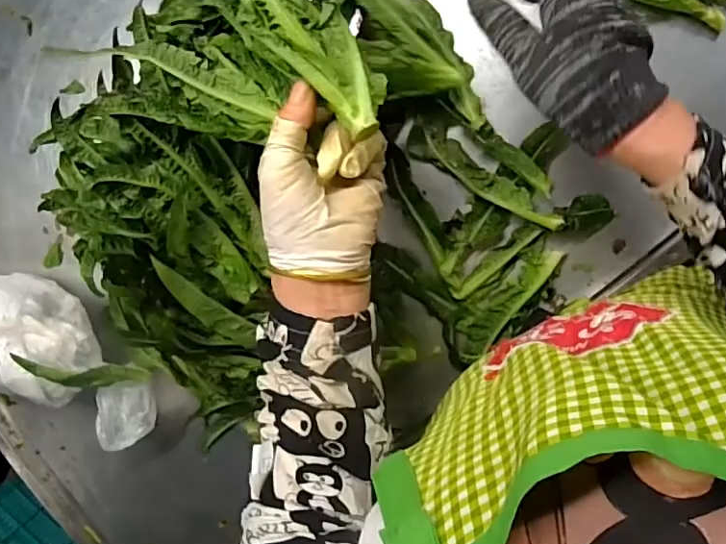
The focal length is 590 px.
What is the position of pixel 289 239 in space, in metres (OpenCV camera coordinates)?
(-0.043, -0.019, 0.346)

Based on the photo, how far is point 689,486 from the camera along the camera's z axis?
19.5 centimetres

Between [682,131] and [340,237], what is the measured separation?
0.684 ft

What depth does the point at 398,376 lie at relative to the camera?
504mm

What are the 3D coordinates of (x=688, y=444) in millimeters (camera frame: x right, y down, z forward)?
(120, 63, 187)

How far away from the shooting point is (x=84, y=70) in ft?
1.702

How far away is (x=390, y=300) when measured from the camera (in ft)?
1.626

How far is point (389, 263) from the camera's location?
1.607 feet

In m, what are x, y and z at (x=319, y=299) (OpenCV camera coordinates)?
(-0.026, 0.017, 0.357)

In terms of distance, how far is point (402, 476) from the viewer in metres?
0.298

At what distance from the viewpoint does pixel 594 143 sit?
0.303 metres

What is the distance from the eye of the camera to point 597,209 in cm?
45.5

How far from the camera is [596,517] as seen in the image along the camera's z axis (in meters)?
0.210
